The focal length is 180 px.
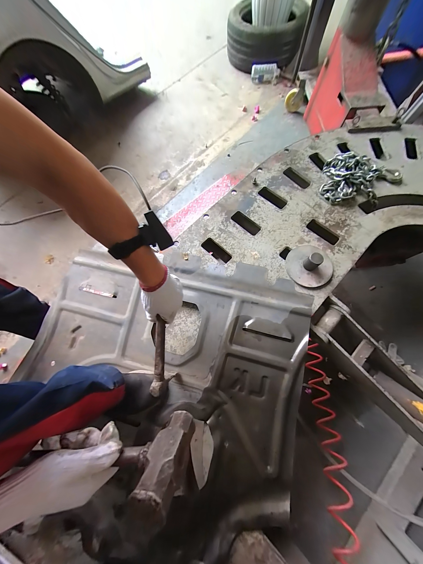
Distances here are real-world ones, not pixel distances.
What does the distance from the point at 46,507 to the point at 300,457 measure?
1.027 meters

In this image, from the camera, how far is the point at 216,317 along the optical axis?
525 millimetres

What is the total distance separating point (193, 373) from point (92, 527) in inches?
15.12

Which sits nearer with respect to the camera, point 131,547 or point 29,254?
point 131,547

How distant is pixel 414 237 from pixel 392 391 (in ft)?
1.702

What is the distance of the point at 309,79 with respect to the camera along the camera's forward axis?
4.946 ft

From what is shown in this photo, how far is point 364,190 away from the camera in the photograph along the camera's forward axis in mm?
656

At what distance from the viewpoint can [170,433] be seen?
0.263 meters

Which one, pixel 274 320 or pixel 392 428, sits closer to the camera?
pixel 274 320

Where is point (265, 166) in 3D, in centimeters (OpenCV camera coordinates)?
(22.0, -46.7, 73.4)

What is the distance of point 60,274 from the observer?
1298mm

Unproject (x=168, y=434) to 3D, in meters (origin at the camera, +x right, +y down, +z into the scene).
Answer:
(-0.062, 0.219, 0.263)

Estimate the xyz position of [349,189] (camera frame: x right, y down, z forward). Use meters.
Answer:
(0.488, -0.329, 0.646)

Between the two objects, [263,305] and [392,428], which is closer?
[263,305]

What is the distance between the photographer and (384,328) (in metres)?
1.039

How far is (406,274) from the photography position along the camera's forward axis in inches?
42.56

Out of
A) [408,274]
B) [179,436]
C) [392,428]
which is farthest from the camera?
[408,274]

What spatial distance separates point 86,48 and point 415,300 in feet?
9.155

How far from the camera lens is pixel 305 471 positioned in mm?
828

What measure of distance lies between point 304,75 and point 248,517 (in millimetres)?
2599

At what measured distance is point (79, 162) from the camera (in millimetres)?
252

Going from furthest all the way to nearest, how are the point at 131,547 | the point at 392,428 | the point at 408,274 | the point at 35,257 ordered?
1. the point at 35,257
2. the point at 408,274
3. the point at 392,428
4. the point at 131,547

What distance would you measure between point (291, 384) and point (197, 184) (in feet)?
4.668
